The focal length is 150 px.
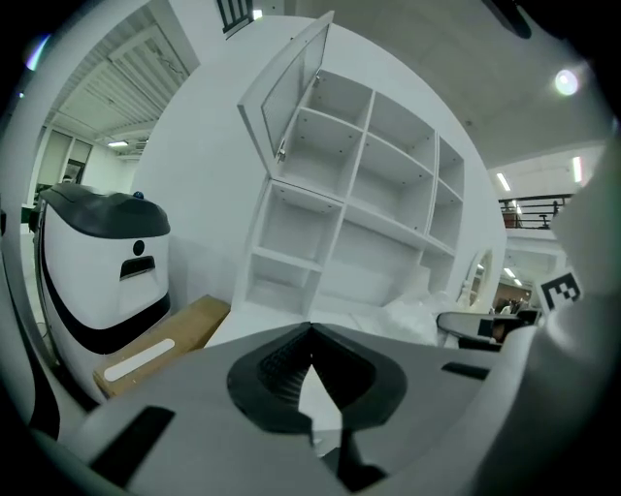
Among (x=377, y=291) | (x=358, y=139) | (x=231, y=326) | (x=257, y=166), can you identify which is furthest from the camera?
(x=377, y=291)

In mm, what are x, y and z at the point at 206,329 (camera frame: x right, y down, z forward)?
(-404, 319, 456)

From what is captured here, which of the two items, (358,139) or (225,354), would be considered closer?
(225,354)

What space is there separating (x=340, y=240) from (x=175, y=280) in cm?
107.9

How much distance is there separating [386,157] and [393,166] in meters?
0.073

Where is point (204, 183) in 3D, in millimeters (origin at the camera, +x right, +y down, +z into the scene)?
(-621, -381, 712)

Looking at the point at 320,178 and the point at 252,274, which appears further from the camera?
the point at 320,178

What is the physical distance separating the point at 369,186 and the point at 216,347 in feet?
3.026

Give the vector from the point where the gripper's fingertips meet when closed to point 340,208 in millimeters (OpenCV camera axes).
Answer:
(106, -204, 431)

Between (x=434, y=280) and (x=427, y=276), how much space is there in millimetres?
117

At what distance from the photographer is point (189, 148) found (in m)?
0.676

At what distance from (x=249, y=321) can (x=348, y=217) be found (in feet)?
2.123

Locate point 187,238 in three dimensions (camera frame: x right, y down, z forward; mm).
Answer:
(-736, -57, 733)

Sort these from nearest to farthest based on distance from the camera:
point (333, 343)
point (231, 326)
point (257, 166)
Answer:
point (333, 343) < point (231, 326) < point (257, 166)

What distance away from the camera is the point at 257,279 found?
2.495 feet

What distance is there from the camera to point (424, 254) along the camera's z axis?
2.793 feet

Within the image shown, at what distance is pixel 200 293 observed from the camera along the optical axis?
77.0 cm

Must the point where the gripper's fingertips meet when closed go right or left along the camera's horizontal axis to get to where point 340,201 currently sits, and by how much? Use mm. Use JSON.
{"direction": "right", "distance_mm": 102}

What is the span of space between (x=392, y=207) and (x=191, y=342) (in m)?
1.164

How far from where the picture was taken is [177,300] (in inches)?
29.87

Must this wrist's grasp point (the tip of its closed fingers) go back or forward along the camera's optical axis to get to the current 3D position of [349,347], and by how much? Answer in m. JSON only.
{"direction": "back", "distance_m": 0.041}

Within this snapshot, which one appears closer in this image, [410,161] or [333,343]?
[333,343]

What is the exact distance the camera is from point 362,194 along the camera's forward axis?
78.6cm

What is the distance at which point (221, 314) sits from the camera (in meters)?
0.587

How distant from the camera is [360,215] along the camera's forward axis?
2.016ft

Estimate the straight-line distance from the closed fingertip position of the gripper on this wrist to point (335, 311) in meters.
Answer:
0.787

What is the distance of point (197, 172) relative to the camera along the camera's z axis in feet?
2.296
